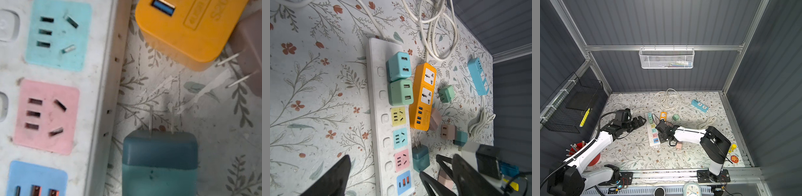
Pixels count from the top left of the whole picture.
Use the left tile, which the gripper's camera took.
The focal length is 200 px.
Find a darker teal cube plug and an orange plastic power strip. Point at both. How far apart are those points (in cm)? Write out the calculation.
Darker teal cube plug: pixel (159, 180), depth ≈ 10.6 cm
Orange plastic power strip: pixel (192, 3), depth ≈ 10.1 cm
Offset across the image ≈ 8.7 cm
Depth offset = 10.6 − 10.1 = 0.5 cm
Straight-line distance = √(offset across the image² + depth offset²) = √(8.7² + 0.5²) = 8.7 cm
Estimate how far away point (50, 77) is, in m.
0.108
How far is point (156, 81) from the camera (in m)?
0.133
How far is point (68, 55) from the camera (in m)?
0.107
